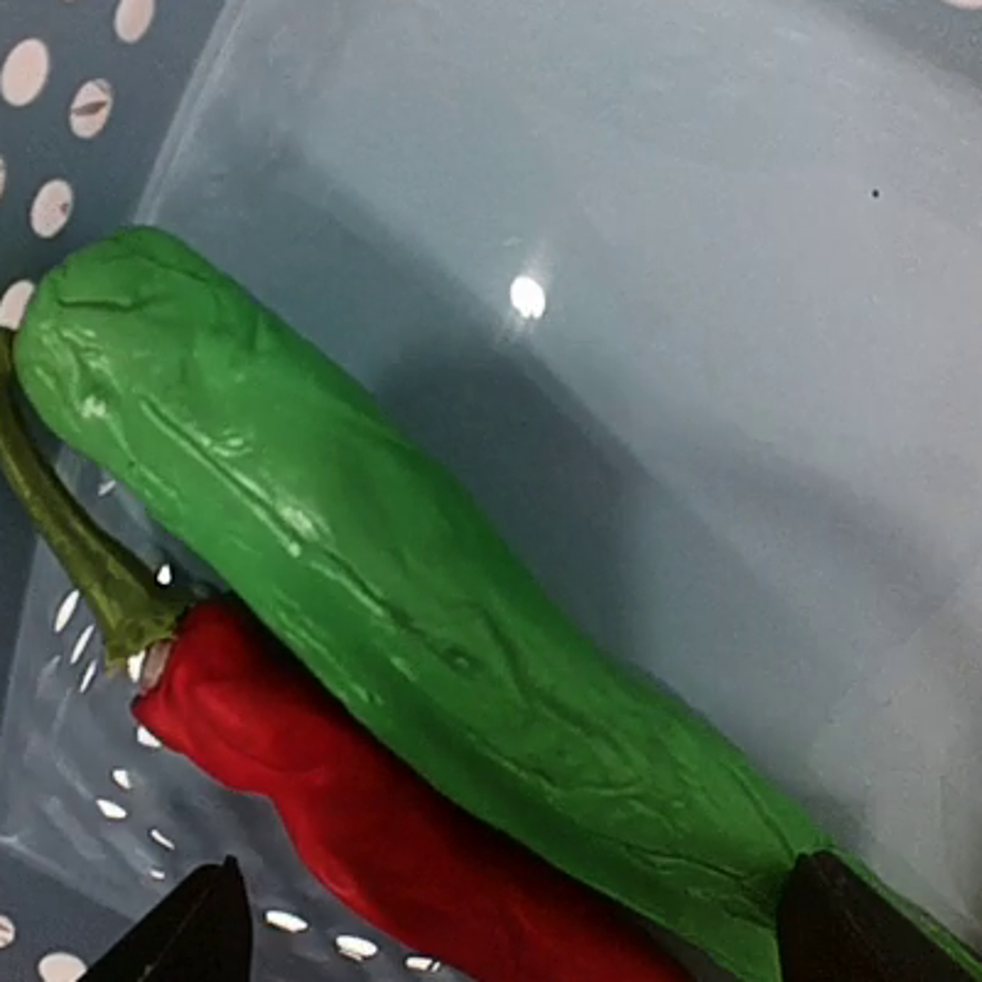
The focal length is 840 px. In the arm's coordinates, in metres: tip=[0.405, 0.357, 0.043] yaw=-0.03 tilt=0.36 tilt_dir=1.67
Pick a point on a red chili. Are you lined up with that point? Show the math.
Red chili: pixel (408, 860)
Where the gripper would land: (516, 841)
Offset right in the image ≈ -0.015 m
Offset up in the image ≈ -0.001 m
Image right, in the arm's axes = (cos(yaw), sin(yaw)) = (cos(-0.03), sin(-0.03)) = (1.000, -0.030)
Image up, in the arm's axes = (-sin(yaw), cos(yaw)) = (0.030, 1.000)
Move = offset right · image right + offset up · image up = -0.015 · (1.000, -0.030) + (-0.001) · (0.030, 1.000) = (-0.015, -0.001) m
Goal = tip + move = (0.405, 0.357) + (-0.015, -0.001) = (0.390, 0.356) m
Distance to move = √((-0.015)² + (-0.001)²) = 0.015 m
Lined up (within 0.02 m)? 0.015 < 0.02, so yes
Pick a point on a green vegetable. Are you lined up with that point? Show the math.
Green vegetable: pixel (256, 450)
Where the gripper would land: (516, 841)
Offset right in the image ≈ -0.026 m
Offset up in the image ≈ 0.056 m
Image right, in the arm's axes = (cos(yaw), sin(yaw)) = (cos(-0.03), sin(-0.03)) = (1.000, -0.030)
Image up, in the arm's axes = (-sin(yaw), cos(yaw)) = (0.030, 1.000)
Move = offset right · image right + offset up · image up = -0.026 · (1.000, -0.030) + 0.056 · (0.030, 1.000) = (-0.024, 0.057) m
Goal = tip + move = (0.405, 0.357) + (-0.024, 0.057) = (0.381, 0.414) m
Distance to move = √((-0.024)² + 0.057²) = 0.062 m
Lined up (within 0.02 m)? 0.062 ≥ 0.02, so no
